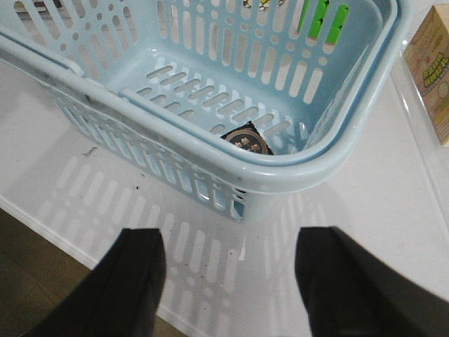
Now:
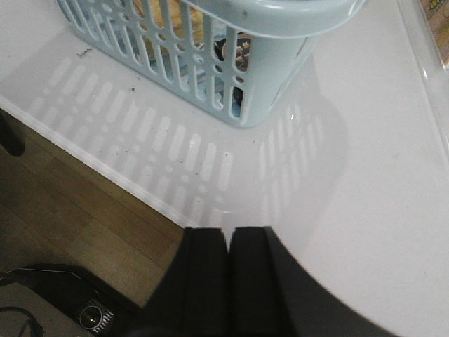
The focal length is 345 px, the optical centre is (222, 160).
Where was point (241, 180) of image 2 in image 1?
[247, 280]
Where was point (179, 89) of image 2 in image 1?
[182, 189]
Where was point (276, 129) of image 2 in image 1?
[279, 221]
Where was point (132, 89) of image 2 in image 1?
[137, 187]
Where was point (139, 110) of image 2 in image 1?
[144, 209]
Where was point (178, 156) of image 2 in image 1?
[183, 256]
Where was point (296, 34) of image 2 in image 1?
[290, 191]
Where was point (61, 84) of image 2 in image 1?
[68, 186]
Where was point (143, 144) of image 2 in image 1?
hidden
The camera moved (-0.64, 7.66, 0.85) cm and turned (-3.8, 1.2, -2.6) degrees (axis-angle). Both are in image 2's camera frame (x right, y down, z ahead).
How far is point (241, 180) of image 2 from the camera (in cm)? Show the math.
In image 1: (247, 280)
Lens distortion: small
Without the rotation = (247, 280) rotated by (3.8, -1.2, 2.6) degrees = (234, 256)
Shift in y = 256 - 180 = 76 px
Pixels from centre = 256 - 160 = 96 px
Depth = (focal length * move down - pixels from centre * move ahead) / shift = (345 * 7.66 - 96 * 0.85) / 76 = (2642.7 - 81.6) / 76 = 2561.1 / 76 = 33.7 cm
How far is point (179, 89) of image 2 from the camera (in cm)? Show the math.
In image 1: (182, 189)
Lens distortion: small
Without the rotation = (182, 189) rotated by (3.8, -1.2, 2.6) degrees = (174, 164)
Shift in y = 164 - 89 = 75 px
Pixels from centre = 164 - 160 = 4 px
Depth = (focal length * move down - pixels from centre * move ahead) / shift = (345 * 7.66 - 4 * 0.85) / 75 = (2642.7 - 3.4) / 75 = 2639.3 / 75 = 35.2 cm
